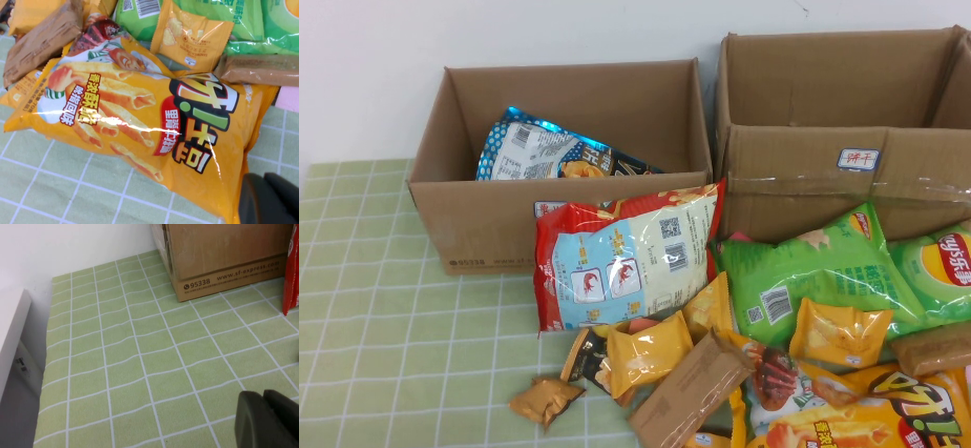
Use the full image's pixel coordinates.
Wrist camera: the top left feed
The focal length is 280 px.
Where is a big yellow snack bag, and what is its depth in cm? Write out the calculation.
Pixel: (135, 112)
Endpoints: (26, 98), (246, 154)
Size in the image = √((246 − 26)² + (154 − 98)²) = 227 px
Real size ≈ 21.0 cm
Distance = focal length × real size / size in the image = 280 × 21.0 / 227 = 25.9 cm
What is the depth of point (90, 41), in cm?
27.9
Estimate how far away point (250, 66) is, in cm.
28.6
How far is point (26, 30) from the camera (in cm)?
35.8
